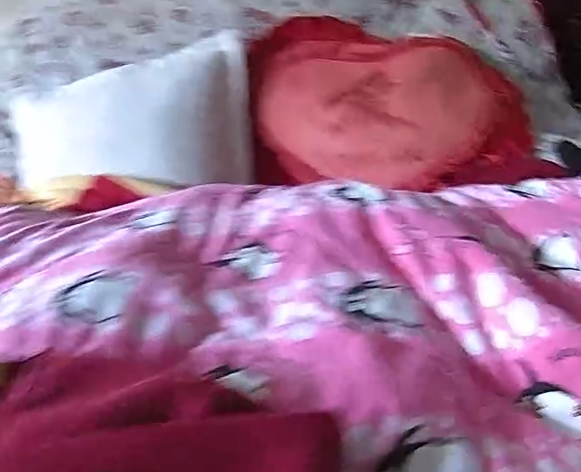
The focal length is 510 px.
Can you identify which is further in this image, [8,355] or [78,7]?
[78,7]

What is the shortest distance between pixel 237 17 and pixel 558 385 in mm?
751

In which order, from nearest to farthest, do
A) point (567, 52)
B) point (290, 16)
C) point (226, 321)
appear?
point (226, 321), point (290, 16), point (567, 52)

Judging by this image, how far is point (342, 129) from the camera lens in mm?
706

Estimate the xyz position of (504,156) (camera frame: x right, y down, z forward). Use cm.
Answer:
(28.8, -11.7, 64.5)

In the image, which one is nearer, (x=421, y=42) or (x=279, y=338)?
(x=279, y=338)

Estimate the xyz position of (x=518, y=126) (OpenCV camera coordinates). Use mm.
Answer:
(331, -172, 680)

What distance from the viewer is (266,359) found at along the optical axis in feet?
0.885

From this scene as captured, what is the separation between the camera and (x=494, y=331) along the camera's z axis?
0.956 ft

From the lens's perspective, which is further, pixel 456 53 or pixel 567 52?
pixel 567 52

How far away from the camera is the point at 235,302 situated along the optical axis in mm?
325

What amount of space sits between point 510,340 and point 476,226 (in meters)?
0.127

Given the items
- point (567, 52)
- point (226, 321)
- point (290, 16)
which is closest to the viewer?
point (226, 321)

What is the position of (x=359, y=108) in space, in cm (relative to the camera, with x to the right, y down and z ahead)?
(10.0, -18.2, 71.0)

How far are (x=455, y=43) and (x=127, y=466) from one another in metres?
0.771

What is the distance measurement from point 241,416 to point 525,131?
650mm

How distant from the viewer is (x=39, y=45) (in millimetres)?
826

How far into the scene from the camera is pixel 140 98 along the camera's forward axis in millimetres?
736

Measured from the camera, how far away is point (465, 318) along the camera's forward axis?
0.994 feet

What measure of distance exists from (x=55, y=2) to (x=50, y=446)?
89.7 cm

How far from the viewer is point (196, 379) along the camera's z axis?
21.9 cm

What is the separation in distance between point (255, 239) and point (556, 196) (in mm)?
307

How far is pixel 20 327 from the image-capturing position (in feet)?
0.930
